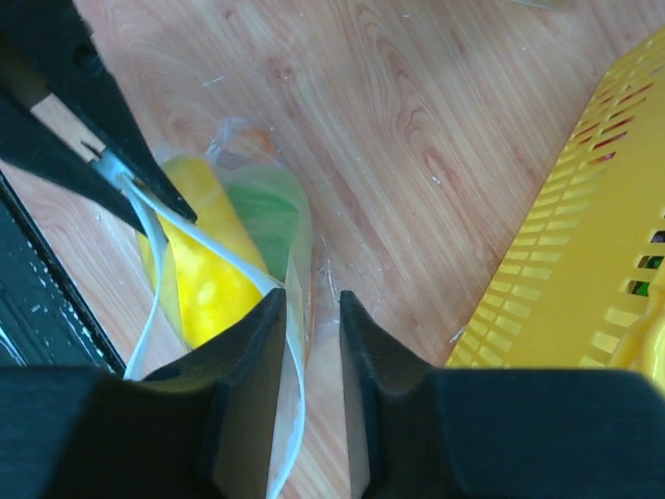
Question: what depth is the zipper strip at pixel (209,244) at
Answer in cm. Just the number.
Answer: 17.7

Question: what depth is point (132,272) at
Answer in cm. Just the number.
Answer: 38.2

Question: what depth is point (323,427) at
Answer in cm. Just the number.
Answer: 39.9

